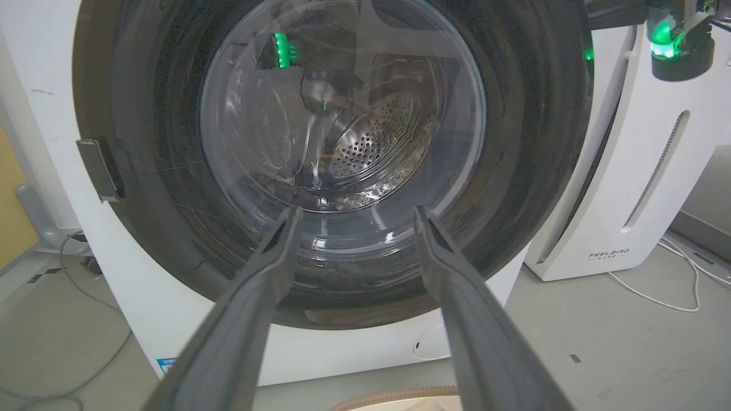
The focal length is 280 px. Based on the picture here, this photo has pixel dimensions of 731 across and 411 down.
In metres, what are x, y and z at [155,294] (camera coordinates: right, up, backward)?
(-0.276, -0.127, -0.364)

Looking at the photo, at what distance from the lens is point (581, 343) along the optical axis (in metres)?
0.641

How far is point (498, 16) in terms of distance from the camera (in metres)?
0.253

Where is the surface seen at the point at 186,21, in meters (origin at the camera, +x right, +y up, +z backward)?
(-0.146, 0.148, -0.225)

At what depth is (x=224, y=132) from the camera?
0.303m

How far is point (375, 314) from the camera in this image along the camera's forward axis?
383 mm

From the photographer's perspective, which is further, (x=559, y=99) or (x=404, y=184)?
(x=404, y=184)

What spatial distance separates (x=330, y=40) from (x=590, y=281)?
986 millimetres

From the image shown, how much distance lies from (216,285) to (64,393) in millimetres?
516

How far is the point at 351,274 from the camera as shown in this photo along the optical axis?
376mm

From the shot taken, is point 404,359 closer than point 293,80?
No

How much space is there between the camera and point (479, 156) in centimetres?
34.2

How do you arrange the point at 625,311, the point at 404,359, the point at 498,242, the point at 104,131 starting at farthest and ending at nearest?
the point at 625,311 → the point at 404,359 → the point at 498,242 → the point at 104,131

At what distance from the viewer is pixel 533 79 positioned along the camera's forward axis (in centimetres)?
27.5

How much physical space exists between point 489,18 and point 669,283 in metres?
1.090

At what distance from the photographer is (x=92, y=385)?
514 mm

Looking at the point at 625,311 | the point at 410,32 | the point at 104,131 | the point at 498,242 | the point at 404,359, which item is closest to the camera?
the point at 104,131

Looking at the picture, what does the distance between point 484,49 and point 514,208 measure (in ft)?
0.596

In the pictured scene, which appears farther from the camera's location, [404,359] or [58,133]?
[404,359]

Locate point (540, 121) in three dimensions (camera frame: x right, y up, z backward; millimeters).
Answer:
(188, 82, -291)

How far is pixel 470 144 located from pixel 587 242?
0.635 metres

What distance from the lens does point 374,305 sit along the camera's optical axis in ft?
1.244

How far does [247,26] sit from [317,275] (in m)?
0.290
